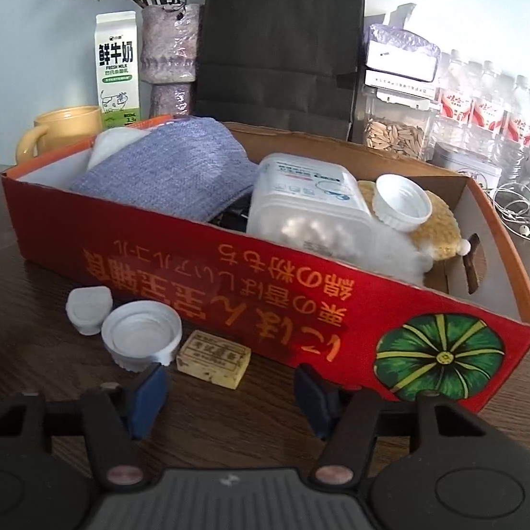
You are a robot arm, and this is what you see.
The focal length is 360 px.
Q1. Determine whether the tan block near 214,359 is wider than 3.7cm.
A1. No.

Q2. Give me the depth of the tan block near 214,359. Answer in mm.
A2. 169mm.

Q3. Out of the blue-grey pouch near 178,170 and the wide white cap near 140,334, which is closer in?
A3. The wide white cap.

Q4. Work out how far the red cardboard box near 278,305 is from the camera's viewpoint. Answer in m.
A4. 0.157m.

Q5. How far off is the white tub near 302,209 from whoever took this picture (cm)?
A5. 15.6cm.

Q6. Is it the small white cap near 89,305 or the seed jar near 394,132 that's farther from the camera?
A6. The seed jar.

